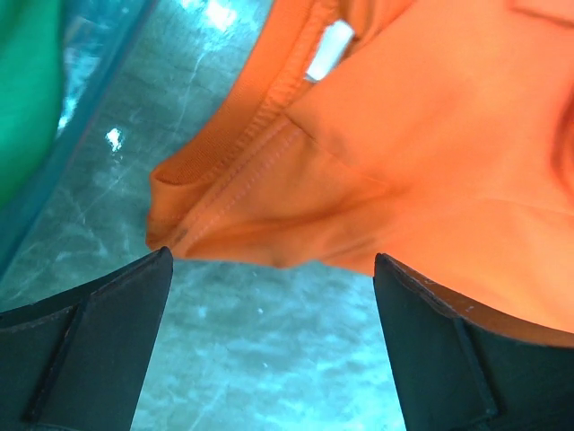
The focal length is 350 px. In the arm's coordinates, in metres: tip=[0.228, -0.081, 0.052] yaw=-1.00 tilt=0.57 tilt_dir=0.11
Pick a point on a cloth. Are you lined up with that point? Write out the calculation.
Cloth: pixel (427, 154)
Going straight down, the gripper lands at: (254, 223)
Offset right in the picture ~ 0.099 m
Offset up in the picture ~ 0.032 m
Picture right, in the arm's axes = (cos(yaw), sin(yaw)) = (cos(-1.00), sin(-1.00)) = (0.540, -0.841)
Picture up, in the arm's axes = (-sin(yaw), cos(yaw)) = (0.841, 0.540)
Move = offset right * picture right + offset up * picture up = 0.099 * (0.540, -0.841) + 0.032 * (0.841, 0.540) = (0.080, -0.066) m
Goal = tip + move = (0.228, -0.081) + (0.080, -0.066) = (0.308, -0.147) m
Distance to move = sqrt(0.080**2 + (-0.066)**2) = 0.104 m
Lined up (within 0.02 m)? 0.104 >= 0.02, so no
